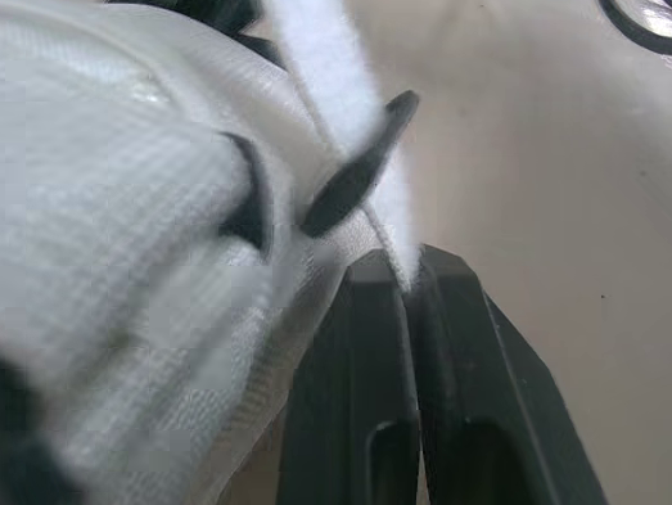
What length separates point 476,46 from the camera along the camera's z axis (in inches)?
9.03

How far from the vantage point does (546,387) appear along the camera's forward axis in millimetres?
62

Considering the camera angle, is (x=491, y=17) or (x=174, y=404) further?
(x=491, y=17)

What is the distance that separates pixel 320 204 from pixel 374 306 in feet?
0.06

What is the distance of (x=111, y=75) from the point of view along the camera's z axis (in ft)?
0.24

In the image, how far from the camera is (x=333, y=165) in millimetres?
71

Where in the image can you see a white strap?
[318, 53]

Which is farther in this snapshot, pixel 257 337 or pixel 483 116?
pixel 483 116

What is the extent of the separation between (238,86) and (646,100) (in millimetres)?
229

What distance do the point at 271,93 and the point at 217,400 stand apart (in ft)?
0.18

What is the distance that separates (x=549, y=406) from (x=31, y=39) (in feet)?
0.28

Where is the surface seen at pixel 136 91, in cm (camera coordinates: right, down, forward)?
(-2.7, -2.2, 7.0)

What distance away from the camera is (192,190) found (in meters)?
0.06

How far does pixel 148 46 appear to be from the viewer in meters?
0.08

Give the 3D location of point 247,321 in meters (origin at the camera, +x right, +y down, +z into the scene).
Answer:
(-0.011, 0.009, 0.067)

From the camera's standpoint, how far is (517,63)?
0.23 meters

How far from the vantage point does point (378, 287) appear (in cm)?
7.0
